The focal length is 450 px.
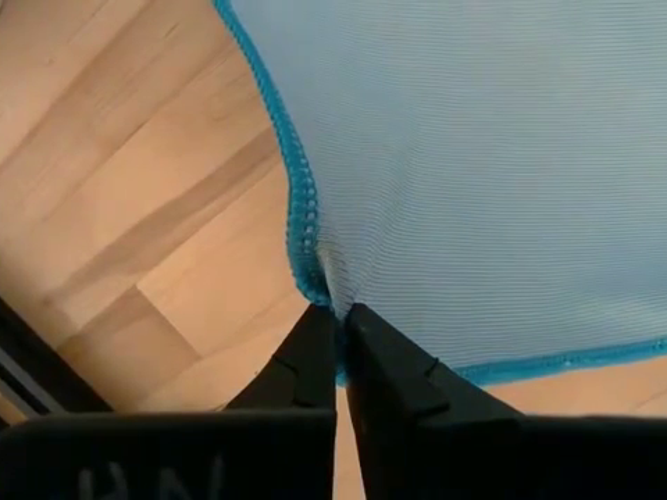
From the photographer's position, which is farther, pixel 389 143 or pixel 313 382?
pixel 389 143

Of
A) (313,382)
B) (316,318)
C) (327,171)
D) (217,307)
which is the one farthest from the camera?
(217,307)

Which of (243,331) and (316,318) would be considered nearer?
(316,318)

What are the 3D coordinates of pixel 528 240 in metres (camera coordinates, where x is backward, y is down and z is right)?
(-0.186, -0.004, 0.077)

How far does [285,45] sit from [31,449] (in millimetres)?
159

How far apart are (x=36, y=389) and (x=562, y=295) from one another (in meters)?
0.236

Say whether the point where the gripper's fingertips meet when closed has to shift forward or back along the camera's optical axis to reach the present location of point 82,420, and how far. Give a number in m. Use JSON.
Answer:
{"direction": "back", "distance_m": 0.074}

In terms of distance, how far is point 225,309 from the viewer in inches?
7.89

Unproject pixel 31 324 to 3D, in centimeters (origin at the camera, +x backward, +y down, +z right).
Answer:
(-20.2, 3.6, -14.4)

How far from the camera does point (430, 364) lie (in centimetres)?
7.6

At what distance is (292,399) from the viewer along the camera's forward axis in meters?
0.064

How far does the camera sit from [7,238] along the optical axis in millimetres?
190

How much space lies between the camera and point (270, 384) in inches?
2.69

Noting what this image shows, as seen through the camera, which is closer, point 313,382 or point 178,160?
point 313,382

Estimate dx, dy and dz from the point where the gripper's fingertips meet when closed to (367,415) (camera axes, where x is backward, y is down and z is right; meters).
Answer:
(0.031, 0.009, 0.005)

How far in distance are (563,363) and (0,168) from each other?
256mm

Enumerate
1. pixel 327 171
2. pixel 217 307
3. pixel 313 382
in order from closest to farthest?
1. pixel 313 382
2. pixel 327 171
3. pixel 217 307

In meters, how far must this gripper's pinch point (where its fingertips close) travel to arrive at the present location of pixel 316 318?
0.014

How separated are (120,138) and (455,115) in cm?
13.4

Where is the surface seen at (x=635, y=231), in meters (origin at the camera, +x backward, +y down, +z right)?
(-0.190, -0.007, 0.121)

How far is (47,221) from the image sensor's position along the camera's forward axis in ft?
0.618

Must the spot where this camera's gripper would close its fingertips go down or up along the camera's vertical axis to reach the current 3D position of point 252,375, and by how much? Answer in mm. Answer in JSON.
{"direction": "down", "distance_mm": 39}

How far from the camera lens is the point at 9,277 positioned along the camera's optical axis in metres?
0.195

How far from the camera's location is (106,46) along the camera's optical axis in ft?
0.556

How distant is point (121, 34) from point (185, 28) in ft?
0.084

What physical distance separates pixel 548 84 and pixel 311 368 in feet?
0.509

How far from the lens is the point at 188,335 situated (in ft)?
0.669
